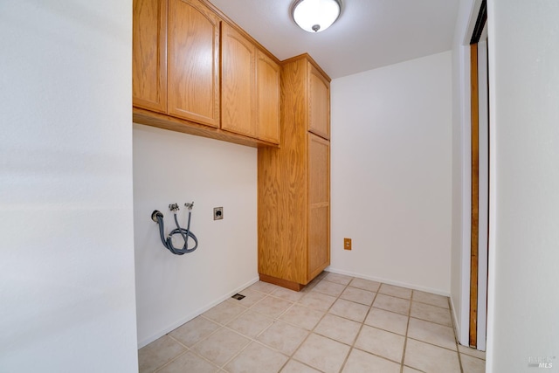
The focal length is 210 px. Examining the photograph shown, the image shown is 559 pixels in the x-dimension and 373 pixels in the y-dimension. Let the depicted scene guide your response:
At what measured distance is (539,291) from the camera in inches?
17.4

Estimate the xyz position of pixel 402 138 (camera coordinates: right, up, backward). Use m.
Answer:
(1.25, 0.49, -2.12)

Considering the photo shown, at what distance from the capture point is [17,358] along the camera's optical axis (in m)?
0.47

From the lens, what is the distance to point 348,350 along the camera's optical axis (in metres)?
1.31

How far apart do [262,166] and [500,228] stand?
1855 mm

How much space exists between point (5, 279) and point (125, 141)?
42cm

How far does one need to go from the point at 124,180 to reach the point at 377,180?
2.21 m

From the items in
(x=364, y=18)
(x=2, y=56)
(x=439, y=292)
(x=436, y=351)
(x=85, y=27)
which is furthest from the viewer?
(x=439, y=292)

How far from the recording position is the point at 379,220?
2.23 meters

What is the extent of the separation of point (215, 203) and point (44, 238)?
1.33 metres

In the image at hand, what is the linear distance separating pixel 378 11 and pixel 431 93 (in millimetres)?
982

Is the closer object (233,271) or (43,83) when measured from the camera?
(43,83)

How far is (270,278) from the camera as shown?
2211 mm

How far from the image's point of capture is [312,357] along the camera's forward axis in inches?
49.3

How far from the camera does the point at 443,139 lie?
1.95m

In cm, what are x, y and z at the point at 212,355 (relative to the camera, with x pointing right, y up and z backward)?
(-41, -104, -127)

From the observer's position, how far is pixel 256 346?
1345 mm

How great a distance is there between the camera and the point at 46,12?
20.2 inches

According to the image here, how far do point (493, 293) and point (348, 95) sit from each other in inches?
87.1

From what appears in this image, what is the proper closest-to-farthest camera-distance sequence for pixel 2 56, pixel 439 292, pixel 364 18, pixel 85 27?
pixel 2 56 < pixel 85 27 < pixel 364 18 < pixel 439 292

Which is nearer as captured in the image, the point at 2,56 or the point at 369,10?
the point at 2,56

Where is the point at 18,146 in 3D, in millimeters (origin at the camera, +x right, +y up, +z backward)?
(-599, 92, -476)

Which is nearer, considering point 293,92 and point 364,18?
point 364,18
